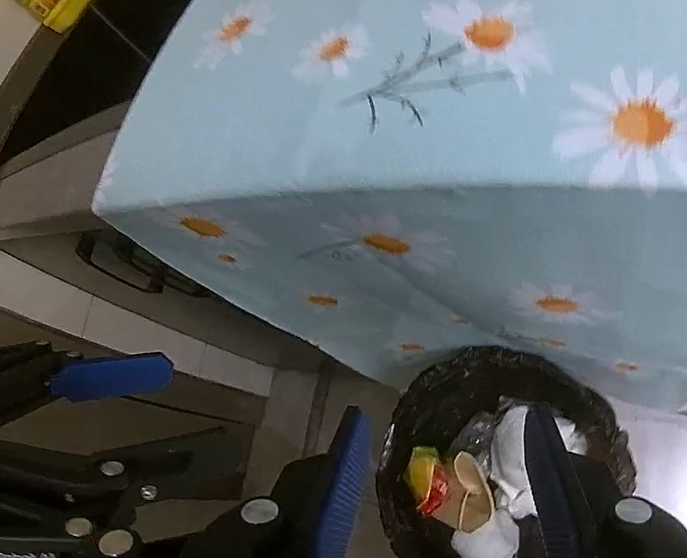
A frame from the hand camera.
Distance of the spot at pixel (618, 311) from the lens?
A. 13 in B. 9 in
B
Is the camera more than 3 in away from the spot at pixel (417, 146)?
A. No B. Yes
B
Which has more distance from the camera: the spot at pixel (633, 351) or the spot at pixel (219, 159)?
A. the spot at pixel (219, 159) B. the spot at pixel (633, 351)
B
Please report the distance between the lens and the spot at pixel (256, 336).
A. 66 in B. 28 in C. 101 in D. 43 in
D
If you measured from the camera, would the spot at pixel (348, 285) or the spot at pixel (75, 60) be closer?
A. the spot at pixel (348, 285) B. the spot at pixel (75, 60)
A
